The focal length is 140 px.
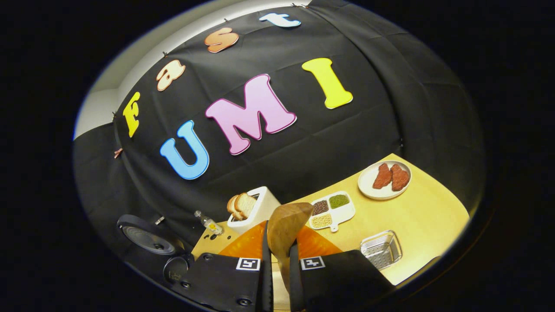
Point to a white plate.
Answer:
[370, 189]

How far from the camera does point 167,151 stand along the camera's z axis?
2.034 feet

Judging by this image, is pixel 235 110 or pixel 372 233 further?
pixel 235 110

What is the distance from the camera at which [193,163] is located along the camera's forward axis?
657 millimetres

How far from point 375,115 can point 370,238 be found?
70.8 centimetres

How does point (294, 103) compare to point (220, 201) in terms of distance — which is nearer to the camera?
point (294, 103)

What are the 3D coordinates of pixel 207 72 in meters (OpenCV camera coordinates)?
(-0.365, -0.507, 0.508)

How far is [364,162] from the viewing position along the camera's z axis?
688 millimetres

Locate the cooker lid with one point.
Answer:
(149, 240)

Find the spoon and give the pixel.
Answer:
[286, 227]

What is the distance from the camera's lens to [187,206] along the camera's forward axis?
0.72m

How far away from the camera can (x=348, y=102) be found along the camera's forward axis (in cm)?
58.6

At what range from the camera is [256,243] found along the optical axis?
0.09 meters

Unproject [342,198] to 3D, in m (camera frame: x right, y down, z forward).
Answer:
(0.236, 0.163, 0.454)

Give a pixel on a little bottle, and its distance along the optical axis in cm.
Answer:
(208, 223), 57.2 cm

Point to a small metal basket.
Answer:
[381,248]

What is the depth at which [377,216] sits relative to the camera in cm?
30.2

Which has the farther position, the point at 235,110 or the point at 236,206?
the point at 235,110

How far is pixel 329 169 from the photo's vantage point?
2.250 ft

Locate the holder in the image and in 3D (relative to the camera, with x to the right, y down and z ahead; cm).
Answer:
[260, 203], at (-6.1, 16.9, 44.4)

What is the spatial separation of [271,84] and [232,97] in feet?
0.64

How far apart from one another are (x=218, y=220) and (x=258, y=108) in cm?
78.6

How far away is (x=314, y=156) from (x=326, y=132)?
146 millimetres
